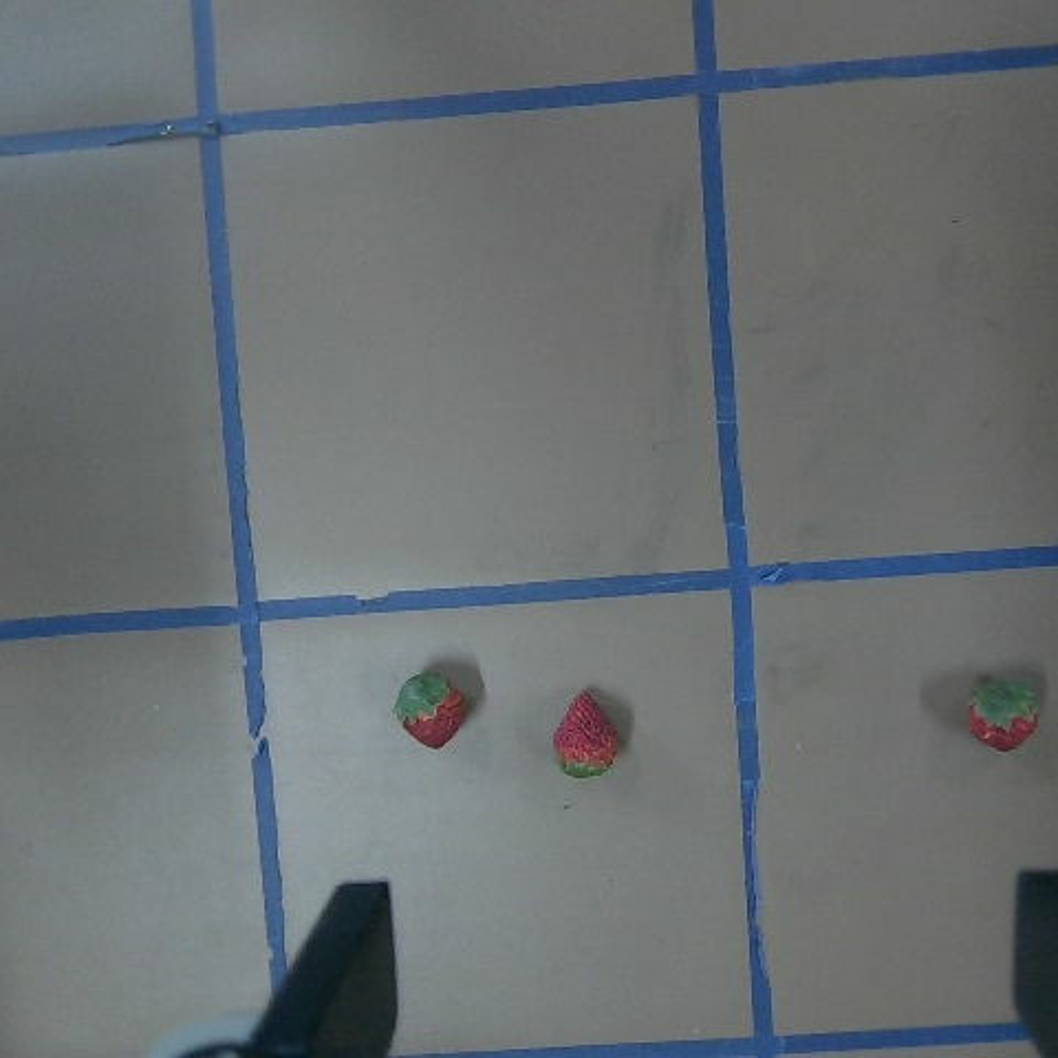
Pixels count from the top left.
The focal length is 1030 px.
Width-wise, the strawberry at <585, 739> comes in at 29 mm.
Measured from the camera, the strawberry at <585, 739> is 482 mm away.
